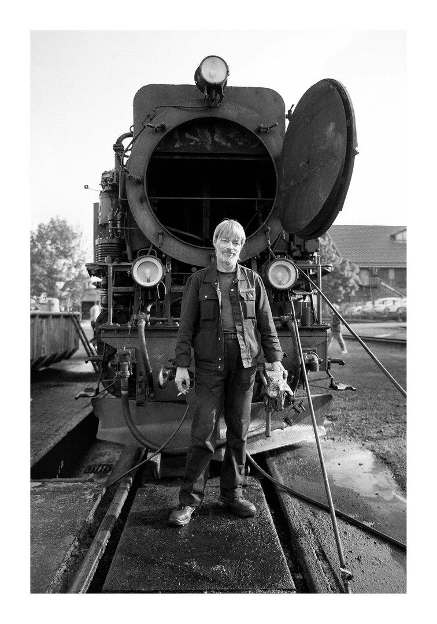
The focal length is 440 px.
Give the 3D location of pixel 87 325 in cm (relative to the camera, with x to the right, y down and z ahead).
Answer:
(-533, 53, 1778)

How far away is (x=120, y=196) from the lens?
3.72 m

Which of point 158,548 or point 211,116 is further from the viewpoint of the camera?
point 211,116

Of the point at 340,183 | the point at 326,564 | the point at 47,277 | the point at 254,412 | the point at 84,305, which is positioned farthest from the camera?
the point at 84,305

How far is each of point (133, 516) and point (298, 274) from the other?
2.13 meters

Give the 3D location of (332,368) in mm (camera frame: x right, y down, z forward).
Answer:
(2830, 1404, 10891)

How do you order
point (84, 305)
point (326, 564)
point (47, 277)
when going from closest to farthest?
point (326, 564), point (47, 277), point (84, 305)

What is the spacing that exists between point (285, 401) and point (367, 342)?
44.3 ft

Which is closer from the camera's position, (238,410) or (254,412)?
(238,410)

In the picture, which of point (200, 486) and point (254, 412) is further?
point (254, 412)

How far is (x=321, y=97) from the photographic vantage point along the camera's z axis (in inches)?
116

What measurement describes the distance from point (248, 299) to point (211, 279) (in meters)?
0.25

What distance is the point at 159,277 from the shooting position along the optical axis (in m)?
3.37

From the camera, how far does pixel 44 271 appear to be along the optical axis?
7.25 metres

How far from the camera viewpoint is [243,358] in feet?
8.20

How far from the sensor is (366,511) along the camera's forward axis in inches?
121

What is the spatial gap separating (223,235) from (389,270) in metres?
7.52

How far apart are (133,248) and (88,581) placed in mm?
2488

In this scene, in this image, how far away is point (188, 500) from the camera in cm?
264

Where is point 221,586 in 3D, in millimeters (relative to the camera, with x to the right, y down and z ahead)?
(12, 1282, 2039)

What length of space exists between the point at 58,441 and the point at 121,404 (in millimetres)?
1292

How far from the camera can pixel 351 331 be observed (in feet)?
9.45

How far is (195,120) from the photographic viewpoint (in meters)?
3.73
